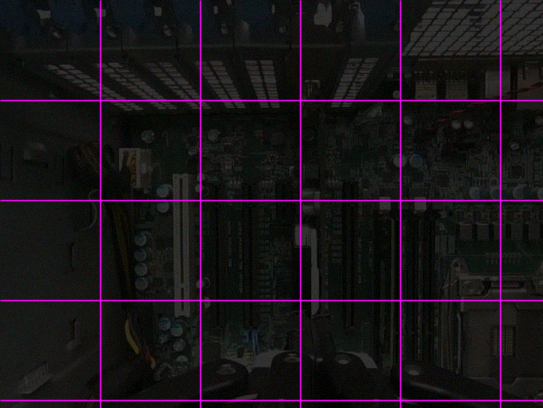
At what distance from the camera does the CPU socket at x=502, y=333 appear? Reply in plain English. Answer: Somewhere near 24.1 centimeters.
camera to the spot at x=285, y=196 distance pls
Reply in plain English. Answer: That's 24.5 centimeters.
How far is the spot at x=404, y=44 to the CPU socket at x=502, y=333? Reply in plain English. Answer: About 19.3 centimeters, straight-line.
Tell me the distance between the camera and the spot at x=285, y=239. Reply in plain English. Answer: Estimated at 25.2 centimeters.
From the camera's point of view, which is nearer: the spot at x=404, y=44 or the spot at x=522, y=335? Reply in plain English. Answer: I'd say the spot at x=404, y=44.
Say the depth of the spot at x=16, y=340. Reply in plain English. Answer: It's 16.2 centimeters away.
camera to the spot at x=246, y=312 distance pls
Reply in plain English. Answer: 25.2 centimeters, roughly.
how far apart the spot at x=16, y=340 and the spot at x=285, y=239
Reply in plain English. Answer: About 14.6 centimeters, straight-line.
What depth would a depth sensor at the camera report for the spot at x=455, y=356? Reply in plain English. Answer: I'd say 24.3 centimeters.
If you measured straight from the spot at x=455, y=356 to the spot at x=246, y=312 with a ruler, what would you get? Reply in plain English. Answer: Roughly 13.2 centimeters in a straight line.
